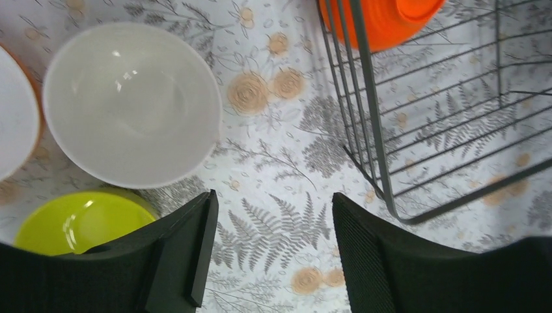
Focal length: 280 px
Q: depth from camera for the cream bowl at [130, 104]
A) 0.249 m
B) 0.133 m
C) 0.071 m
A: A) 0.249 m
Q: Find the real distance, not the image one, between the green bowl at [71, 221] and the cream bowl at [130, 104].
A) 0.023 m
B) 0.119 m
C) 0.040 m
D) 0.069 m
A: B) 0.119 m
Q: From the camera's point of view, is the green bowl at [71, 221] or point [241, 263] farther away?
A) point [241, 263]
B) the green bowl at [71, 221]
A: A) point [241, 263]
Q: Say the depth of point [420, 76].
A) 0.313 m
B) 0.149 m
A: A) 0.313 m
